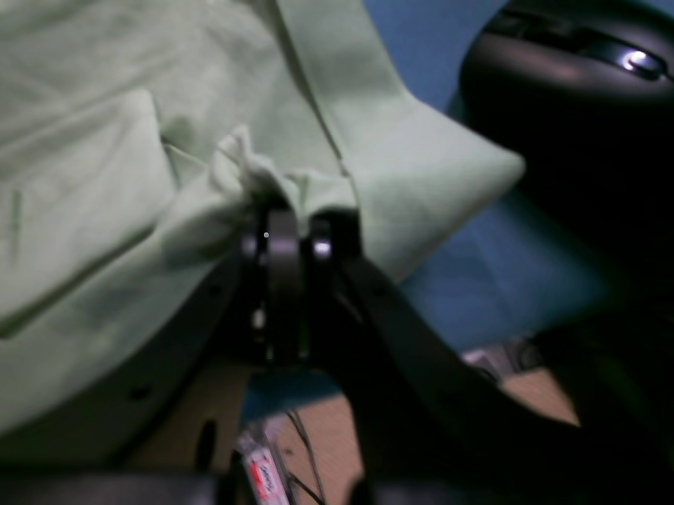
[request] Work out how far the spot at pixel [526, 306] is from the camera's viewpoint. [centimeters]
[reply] approx. 16.6 cm
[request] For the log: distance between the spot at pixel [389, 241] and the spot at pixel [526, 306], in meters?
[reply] approx. 0.076 m
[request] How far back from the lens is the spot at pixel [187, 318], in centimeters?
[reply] approx. 7.4 cm
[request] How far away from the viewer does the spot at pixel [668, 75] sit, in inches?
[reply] approx. 5.3 in
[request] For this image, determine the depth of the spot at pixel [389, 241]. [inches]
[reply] approx. 5.0 in
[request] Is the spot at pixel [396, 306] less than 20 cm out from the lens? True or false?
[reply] true
